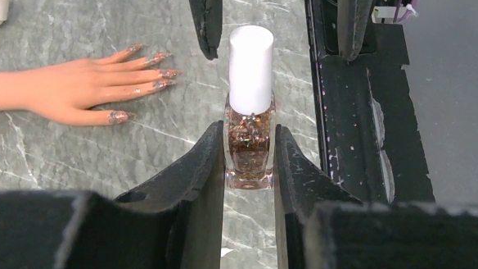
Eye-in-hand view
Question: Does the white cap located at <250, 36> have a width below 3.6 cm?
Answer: yep

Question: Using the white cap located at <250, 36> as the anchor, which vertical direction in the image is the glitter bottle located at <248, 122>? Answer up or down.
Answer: down

